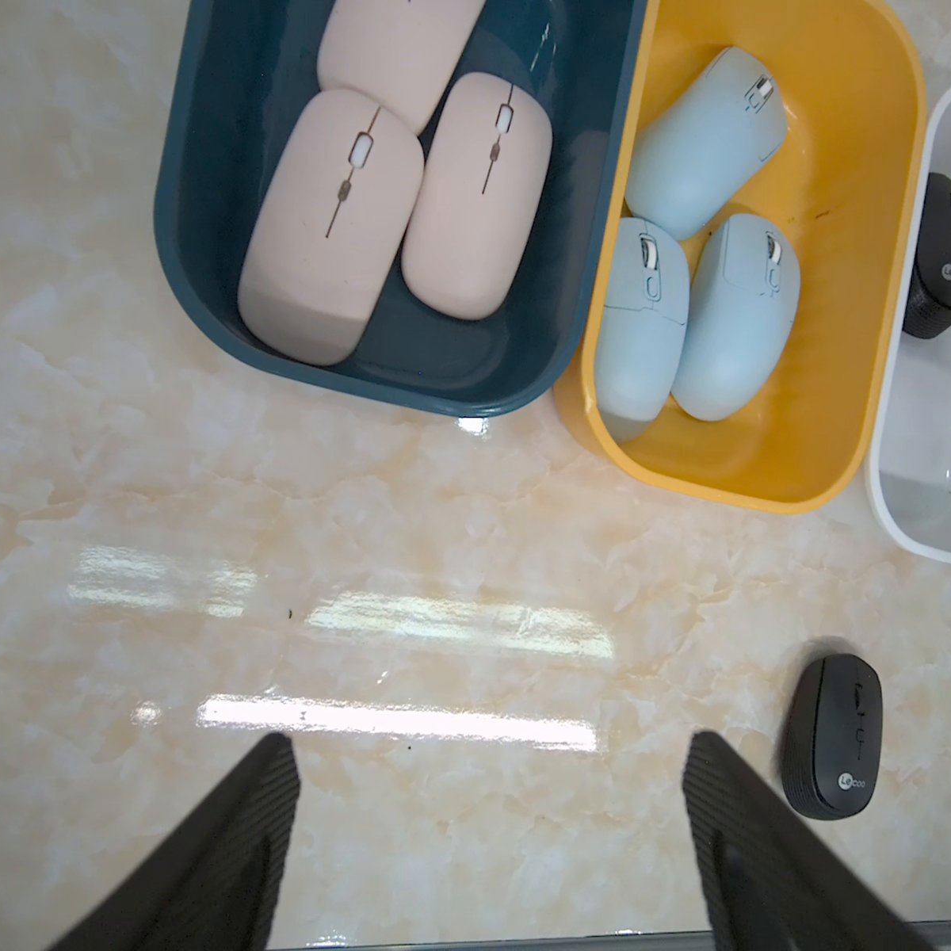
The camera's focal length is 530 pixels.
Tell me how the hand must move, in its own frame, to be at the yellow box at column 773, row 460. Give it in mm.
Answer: right by 161 mm, down by 49 mm, forward by 214 mm
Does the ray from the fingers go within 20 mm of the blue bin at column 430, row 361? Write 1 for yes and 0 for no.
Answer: 0
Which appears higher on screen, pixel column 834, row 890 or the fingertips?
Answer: the fingertips
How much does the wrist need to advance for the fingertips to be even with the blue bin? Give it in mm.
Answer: 203 mm
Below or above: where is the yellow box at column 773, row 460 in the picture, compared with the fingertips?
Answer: above
